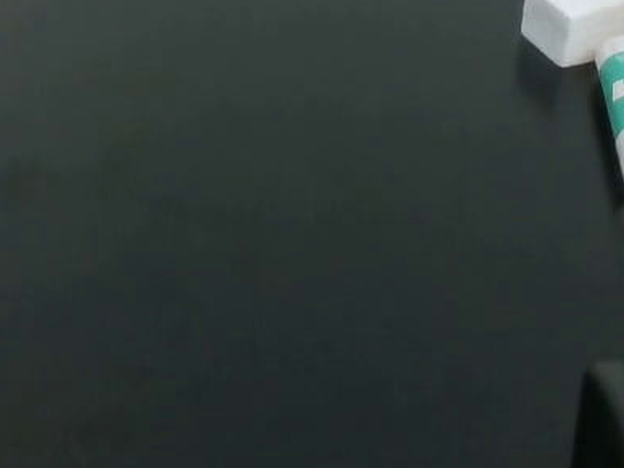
1. Camera distance of the spot at [602, 44]? Use centimetres. Answer in JSON.
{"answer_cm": 42.8}
2. which of the spot at [398, 78] and the spot at [430, 224] does the camera see from farther away
Answer in JSON.
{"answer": "spot at [398, 78]"}
3. delta depth the spot at [60, 185] vs the spot at [531, 414]? Use centimetres. Answer in JSON.
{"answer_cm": 8.6}
4. From where the camera stands, is the spot at [504, 76] or the spot at [399, 314] closer? Answer in JSON.
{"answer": "spot at [399, 314]"}
